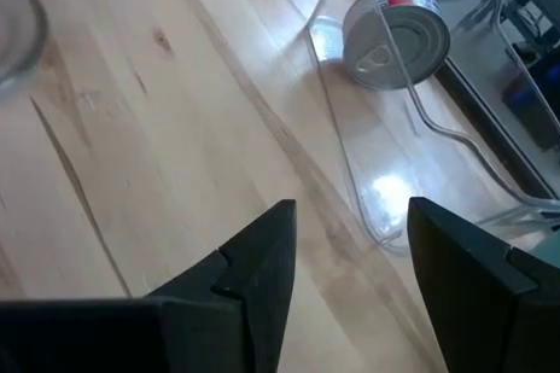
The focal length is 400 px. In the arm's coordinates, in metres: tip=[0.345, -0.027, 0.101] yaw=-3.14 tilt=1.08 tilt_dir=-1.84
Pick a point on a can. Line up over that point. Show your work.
Can: at (396, 36)
Going straight down, the gripper lands at: (237, 322)
Offset right in the image ~ 0.080 m
Offset up in the image ~ 0.208 m
Image right, in the arm's axes = (cos(yaw), sin(yaw)) = (cos(-3.14), sin(-3.14)) = (-1.000, -0.002)
Image up, in the arm's axes = (-sin(yaw), cos(yaw)) = (0.002, -1.000)
Move = offset right * image right + offset up * image up = 0.080 * (-1.000, -0.002) + 0.208 * (0.002, -1.000) = (-0.080, -0.208) m
New position = tip + move = (0.345, -0.027) + (-0.080, -0.208) = (0.265, -0.235) m
Distance to move = sqrt((-0.080)**2 + (-0.208)**2) = 0.223 m
Lined up before the move (within 0.02 m)? 0.223 >= 0.02, so no
